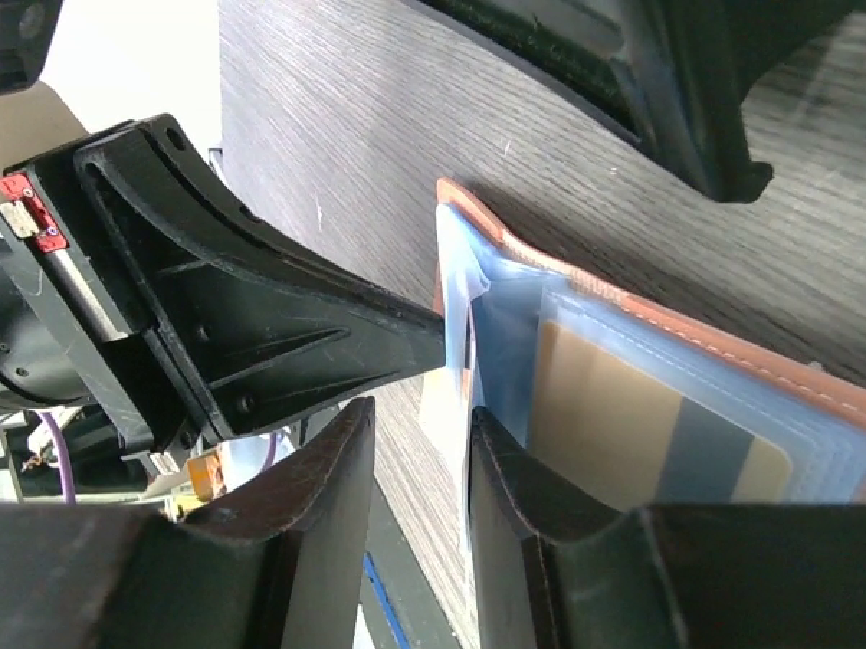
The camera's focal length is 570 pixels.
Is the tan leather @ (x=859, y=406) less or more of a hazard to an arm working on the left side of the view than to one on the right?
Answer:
less
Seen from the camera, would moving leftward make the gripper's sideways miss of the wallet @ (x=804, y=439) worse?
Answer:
yes
